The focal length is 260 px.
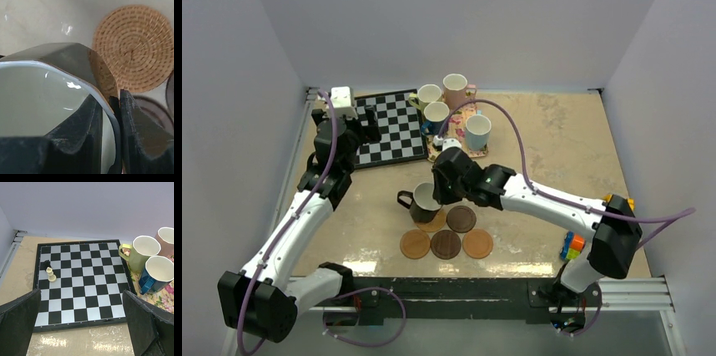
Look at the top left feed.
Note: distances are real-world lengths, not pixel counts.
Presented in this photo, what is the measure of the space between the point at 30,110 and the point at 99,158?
0.069 m

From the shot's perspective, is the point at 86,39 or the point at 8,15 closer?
the point at 86,39

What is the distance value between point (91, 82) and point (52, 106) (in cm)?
6.2

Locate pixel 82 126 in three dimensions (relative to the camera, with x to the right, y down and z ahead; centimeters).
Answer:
(-0.1, 1.4, 9.3)

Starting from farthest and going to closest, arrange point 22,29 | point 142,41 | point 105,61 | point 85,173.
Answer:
1. point 22,29
2. point 105,61
3. point 142,41
4. point 85,173

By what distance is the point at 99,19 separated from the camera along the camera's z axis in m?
0.293

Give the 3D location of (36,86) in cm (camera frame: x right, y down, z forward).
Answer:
(-3.1, -0.1, 16.5)

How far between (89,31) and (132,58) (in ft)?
0.204

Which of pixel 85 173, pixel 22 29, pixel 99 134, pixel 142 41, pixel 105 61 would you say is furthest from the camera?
pixel 22 29

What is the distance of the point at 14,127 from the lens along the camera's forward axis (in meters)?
0.159

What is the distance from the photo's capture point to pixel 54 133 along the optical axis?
87 millimetres

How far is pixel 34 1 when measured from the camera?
32.2 centimetres

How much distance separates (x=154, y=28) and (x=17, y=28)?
7.09 inches

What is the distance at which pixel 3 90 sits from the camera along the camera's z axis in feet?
0.467

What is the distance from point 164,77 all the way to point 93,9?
0.112m

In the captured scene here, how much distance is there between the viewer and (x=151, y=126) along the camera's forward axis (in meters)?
0.090

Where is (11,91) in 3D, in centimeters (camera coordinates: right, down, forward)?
(-4.2, 0.2, 14.9)

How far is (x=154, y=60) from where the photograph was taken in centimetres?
27.4

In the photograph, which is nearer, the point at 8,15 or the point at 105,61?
the point at 105,61

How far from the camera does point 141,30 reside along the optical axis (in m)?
0.271

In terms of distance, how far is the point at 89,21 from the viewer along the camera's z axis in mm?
299
